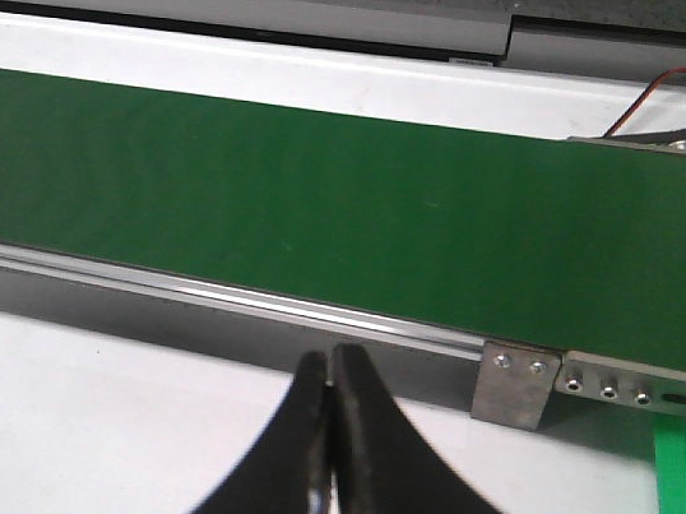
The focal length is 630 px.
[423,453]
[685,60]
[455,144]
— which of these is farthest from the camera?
[685,60]

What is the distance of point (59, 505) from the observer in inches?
12.06

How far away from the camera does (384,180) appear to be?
0.354 meters

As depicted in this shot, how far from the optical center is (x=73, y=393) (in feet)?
1.131

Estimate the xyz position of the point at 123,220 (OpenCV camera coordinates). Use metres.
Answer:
(-0.119, -0.020, 0.337)

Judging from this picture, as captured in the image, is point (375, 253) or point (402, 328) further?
point (375, 253)

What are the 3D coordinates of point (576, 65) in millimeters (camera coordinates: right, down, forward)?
(197, -162, 531)

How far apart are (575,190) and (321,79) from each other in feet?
0.875

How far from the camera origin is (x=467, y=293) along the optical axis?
30.2cm

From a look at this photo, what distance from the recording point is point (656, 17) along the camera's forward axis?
46.9 centimetres

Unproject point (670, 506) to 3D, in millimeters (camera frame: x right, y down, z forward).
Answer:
(137, 105, 275)

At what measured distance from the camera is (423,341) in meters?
0.298

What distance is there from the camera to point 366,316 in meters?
0.297

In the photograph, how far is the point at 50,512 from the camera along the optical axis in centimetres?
30.5

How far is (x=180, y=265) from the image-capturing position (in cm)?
31.5

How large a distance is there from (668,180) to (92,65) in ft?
1.556

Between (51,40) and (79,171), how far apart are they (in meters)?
0.299

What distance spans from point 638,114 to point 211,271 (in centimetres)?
36.9

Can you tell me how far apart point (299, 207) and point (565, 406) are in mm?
175

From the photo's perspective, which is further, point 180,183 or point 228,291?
point 180,183

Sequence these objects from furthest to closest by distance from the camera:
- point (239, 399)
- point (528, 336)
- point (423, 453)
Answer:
point (239, 399), point (528, 336), point (423, 453)

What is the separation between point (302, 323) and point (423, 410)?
84 millimetres

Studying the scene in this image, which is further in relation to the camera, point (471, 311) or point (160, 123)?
point (160, 123)
